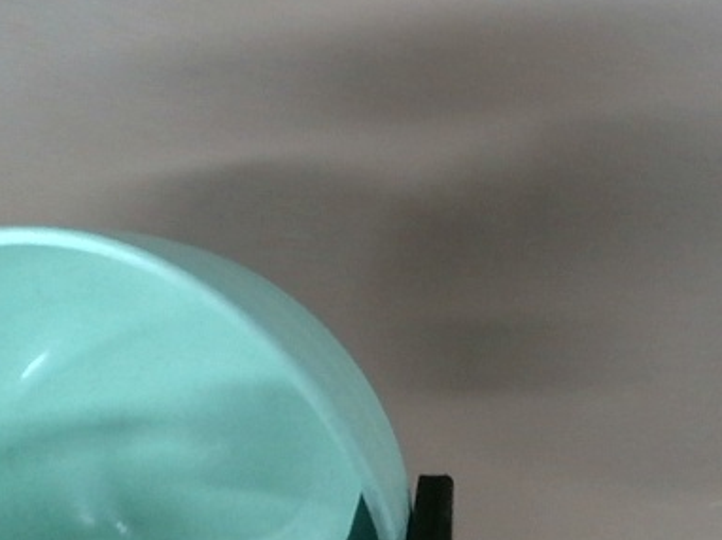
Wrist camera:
est. distance the bowl at <74, 435> to the point at <369, 291> = 0.10 metres
the point at <369, 291> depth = 0.25 metres
camera depth of the bowl at <74, 435> = 0.20 metres
the point at <235, 454> range from camera = 0.20 metres
closer: the point at <297, 371> or the point at <388, 297> = the point at <297, 371>
Euclidean distance the point at <388, 297> to the point at <235, 454> = 0.08 metres
the point at <397, 25>-to-point at <19, 178> depth gap = 0.06 metres
